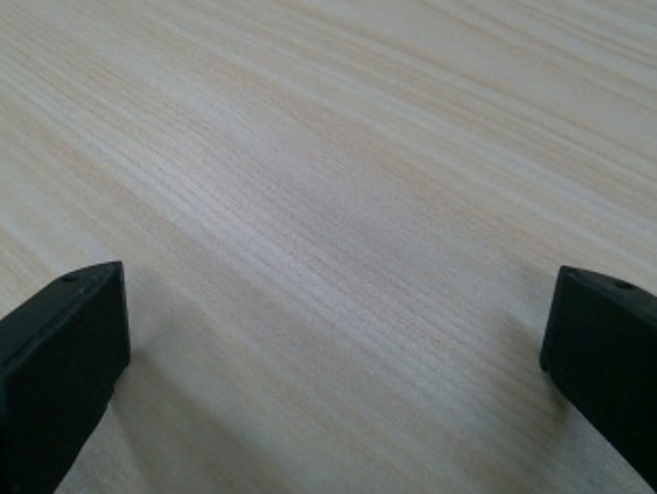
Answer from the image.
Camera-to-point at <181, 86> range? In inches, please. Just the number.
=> 5.3
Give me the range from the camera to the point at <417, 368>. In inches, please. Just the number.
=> 4.0
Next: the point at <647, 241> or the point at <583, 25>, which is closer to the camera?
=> point at <647, 241>
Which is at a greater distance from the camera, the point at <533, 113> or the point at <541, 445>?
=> point at <533, 113>
